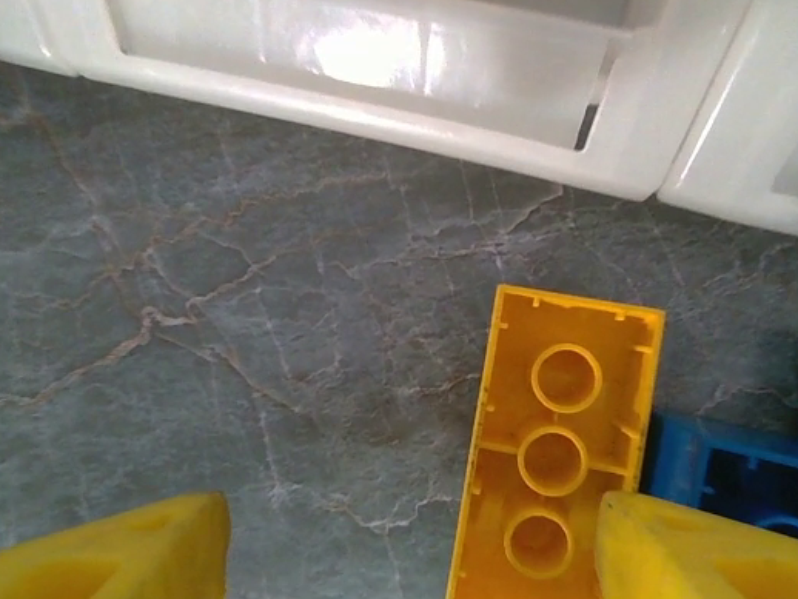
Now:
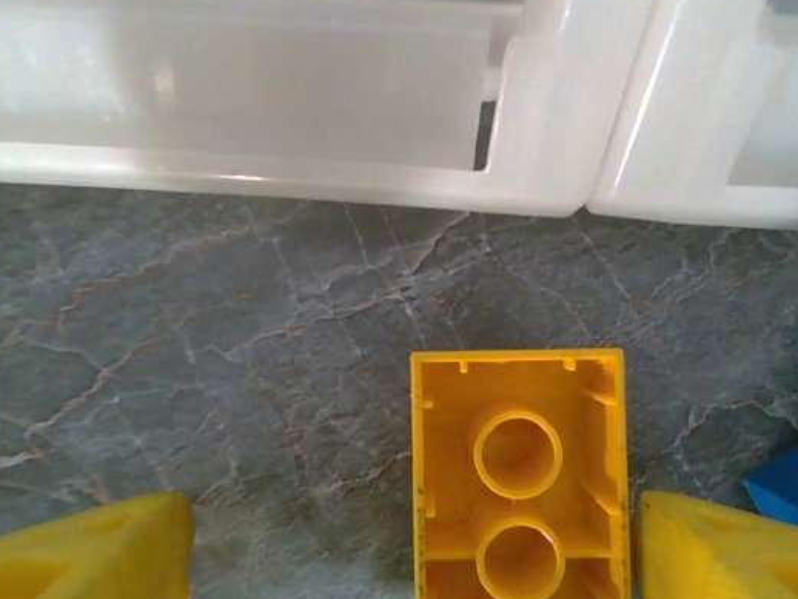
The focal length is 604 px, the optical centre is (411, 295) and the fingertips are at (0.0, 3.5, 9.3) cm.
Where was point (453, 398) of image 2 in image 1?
[524, 328]
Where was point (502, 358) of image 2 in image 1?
[568, 302]
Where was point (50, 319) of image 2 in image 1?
[220, 220]
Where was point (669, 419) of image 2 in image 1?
[698, 391]
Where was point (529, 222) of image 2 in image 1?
[610, 208]
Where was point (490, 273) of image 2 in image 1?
[570, 244]
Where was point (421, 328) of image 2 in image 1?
[506, 278]
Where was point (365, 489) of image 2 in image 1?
[437, 397]
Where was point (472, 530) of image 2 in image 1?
[518, 435]
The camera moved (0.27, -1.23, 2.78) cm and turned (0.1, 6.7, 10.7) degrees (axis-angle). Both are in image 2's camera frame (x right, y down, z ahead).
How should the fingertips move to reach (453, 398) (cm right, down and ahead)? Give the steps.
Match in image 1: (524, 328)
Lens distortion: small
With the camera's turn undone = (524, 328) rotated by (-0.1, -6.7, -10.7) degrees = (457, 314)
Shift in y = 314 - 398 = -84 px
Pixels from centre = 314 - 295 = 19 px
Depth = (focal length * move down - pixels from centre * move ahead) / shift = (604 * (-1.23) - 19 * 2.78) / (-84) = (-742.92 - 52.82) / (-84) = -795.74 / (-84) = 9.5 cm
Right of the camera = (x - centre x) * depth / focal length = (453 - 411) * 9.5 / 604 = 0.7 cm
Down from the camera = (y - centre y) * depth / focal length = (398 - 295) * 9.5 / 604 = 1.6 cm
Offset = (right, down, depth) - fingertips = (0.7, 1.6, 9.5) - (0.0, 3.5, 9.3) = (0.7, -1.9, 0.2) cm
If I closed now, would that point be between the fingertips? maybe
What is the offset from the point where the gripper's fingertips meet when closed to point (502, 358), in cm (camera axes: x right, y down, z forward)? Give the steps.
Match in image 1: (568, 302)
Lens distortion: small
With the camera's turn undone = (568, 302) rotated by (-0.1, -6.7, -10.7) degrees = (494, 281)
Shift in y = 281 - 358 = -77 px
Pixels from centre = 281 - 295 = -14 px
Depth = (focal length * move down - pixels from centre * move ahead) / shift = (604 * (-1.23) - (-14) * 2.78) / (-77) = (-742.92 - (-38.92)) / (-77) = -704 / (-77) = 9.1 cm
Right of the camera = (x - centre x) * depth / focal length = (502 - 411) * 9.1 / 604 = 1.4 cm
Down from the camera = (y - centre y) * depth / focal length = (358 - 295) * 9.1 / 604 = 0.9 cm
Offset = (right, down, depth) - fingertips = (1.4, 0.9, 9.1) - (0.0, 3.5, 9.3) = (1.4, -2.6, -0.2) cm
If I closed now, would that point be between the fingertips? no
